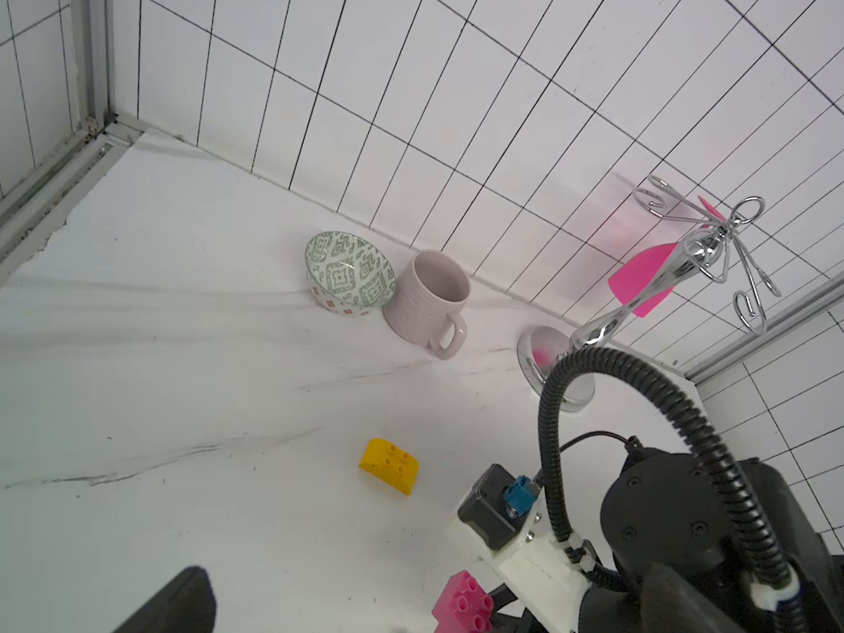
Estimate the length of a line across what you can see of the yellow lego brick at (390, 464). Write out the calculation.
True size: about 6.0 cm
Opposite edges: (366, 450), (415, 479)
Size in the image = sqrt((415 - 366)^2 + (479 - 450)^2) = 57 px
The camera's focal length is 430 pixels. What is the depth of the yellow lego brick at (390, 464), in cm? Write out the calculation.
Depth = focal length * true size / size in the image = 430 * 6.0 / 57 = 45.3 cm
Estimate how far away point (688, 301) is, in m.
0.795
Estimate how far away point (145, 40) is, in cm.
51.3
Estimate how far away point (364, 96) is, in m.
0.552
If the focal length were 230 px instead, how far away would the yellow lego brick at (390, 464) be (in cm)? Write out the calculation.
Depth = focal length * true size / size in the image = 230 * 6.0 / 57 = 24.2 cm
